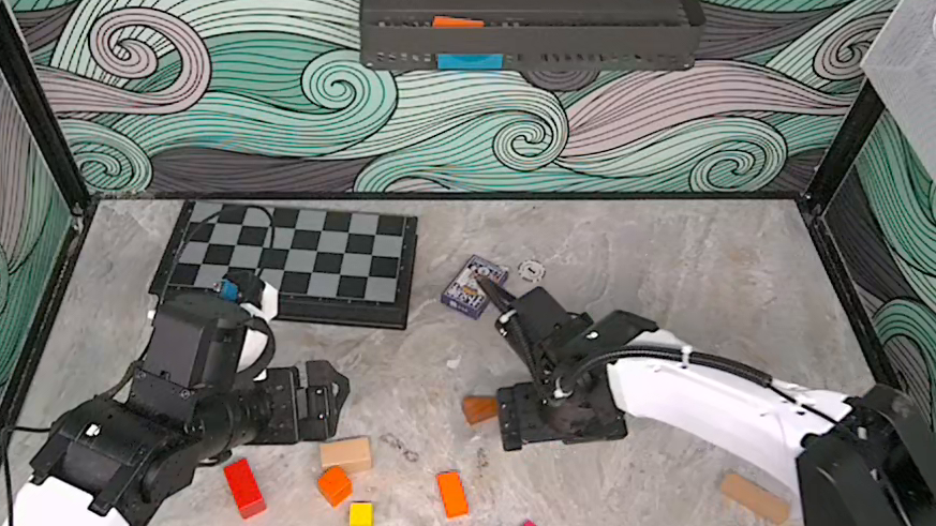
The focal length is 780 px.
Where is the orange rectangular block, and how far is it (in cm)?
(450, 486), 92.4 cm
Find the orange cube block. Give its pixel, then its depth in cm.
(335, 484), 91.0 cm
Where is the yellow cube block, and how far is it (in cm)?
(361, 517), 87.9 cm
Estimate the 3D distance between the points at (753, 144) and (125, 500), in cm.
107.5
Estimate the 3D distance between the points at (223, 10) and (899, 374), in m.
1.04
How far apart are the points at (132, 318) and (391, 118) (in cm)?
47.3
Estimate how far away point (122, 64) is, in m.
1.10
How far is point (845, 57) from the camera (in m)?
1.09
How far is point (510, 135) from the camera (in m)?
1.20
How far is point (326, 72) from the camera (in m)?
1.11
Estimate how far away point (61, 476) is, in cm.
48.5
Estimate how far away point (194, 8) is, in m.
1.03
